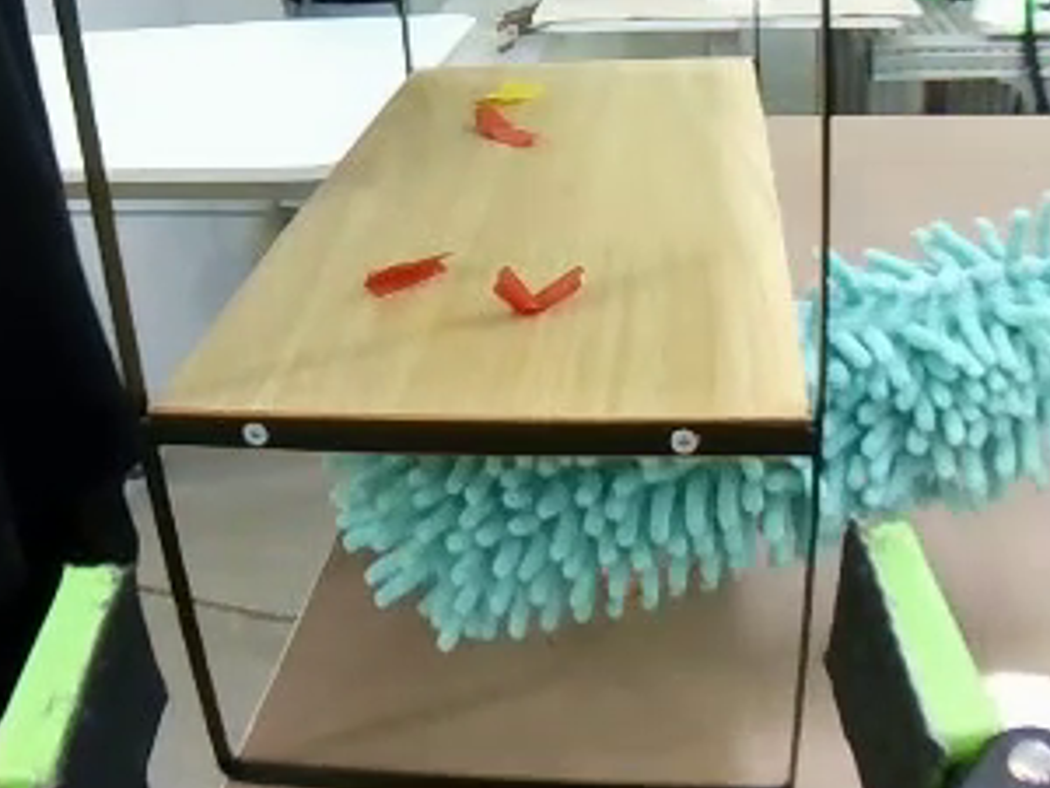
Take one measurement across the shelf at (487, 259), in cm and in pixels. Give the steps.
Real size ≈ 19.5 cm
Opposite edges: (262, 263), (787, 256)
Size in the image = √((787 − 262)² + (263 − 256)²) = 525 px
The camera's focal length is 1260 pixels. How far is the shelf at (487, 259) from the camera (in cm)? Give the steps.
Distance = focal length × real size ÷ size in the image = 1260 × 19.5 ÷ 525 = 46.8 cm
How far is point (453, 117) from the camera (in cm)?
63.1
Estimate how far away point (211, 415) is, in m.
0.376
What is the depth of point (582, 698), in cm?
46.6
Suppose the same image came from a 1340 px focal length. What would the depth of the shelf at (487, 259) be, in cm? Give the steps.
Distance = focal length × real size ÷ size in the image = 1340 × 19.5 ÷ 525 = 49.8 cm
